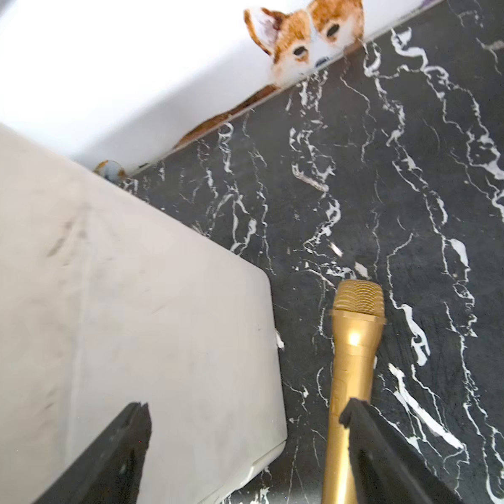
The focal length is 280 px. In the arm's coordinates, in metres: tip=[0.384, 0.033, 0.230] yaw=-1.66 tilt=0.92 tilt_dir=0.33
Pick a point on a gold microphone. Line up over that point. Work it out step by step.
Gold microphone: at (358, 310)
Spot straight below the gripper: (351, 387)
Offset right in the picture ≈ 0.015 m
Offset up in the picture ≈ 0.060 m
Picture right, in the arm's axes = (cos(yaw), sin(yaw)) = (cos(-1.66), sin(-1.66)) = (-0.089, -0.996)
Picture up, in the arm's axes = (-sin(yaw), cos(yaw)) = (0.996, -0.089)
Move = offset right * picture right + offset up * picture up = 0.015 * (-0.089, -0.996) + 0.060 * (0.996, -0.089) = (0.058, -0.020) m
New position = tip + move = (0.384, 0.033) + (0.058, -0.020) = (0.442, 0.013) m
Length of the move = sqrt(0.058^2 + (-0.020)^2) = 0.061 m
Lined up to begin with (within 0.02 m)? 0.061 >= 0.02, so no
